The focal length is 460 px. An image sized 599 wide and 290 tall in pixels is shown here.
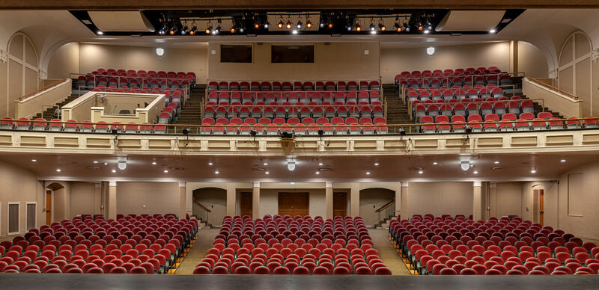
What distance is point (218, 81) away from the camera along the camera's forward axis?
2409 cm

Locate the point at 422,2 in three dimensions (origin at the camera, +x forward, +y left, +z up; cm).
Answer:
(231, -62, 72)

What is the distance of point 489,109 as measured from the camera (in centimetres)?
1716

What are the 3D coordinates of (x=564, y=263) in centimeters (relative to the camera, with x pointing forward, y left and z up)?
(994, -573, -256)

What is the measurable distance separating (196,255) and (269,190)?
419 inches

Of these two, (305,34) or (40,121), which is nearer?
(40,121)

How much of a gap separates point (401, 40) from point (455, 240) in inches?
451

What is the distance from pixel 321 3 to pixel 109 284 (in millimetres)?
1730

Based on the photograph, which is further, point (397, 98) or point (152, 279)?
point (397, 98)

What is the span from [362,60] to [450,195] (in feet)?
27.8

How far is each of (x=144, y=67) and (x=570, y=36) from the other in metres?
20.6

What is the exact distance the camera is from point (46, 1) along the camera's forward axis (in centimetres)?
228

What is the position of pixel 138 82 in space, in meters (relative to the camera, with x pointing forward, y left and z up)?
(22.31, 7.78, 3.03)

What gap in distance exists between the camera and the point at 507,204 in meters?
23.0

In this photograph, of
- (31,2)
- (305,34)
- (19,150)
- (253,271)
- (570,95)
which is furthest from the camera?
(305,34)

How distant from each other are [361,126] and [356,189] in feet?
33.3

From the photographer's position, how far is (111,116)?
54.6 feet

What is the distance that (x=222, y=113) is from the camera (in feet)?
59.9

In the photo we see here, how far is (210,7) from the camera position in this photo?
249 cm

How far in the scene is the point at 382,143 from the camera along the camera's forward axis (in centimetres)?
1395

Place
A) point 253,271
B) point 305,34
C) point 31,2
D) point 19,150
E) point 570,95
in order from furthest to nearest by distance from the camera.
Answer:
point 305,34 → point 570,95 → point 19,150 → point 253,271 → point 31,2

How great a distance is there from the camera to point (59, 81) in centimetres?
1984

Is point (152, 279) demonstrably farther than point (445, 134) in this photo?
No
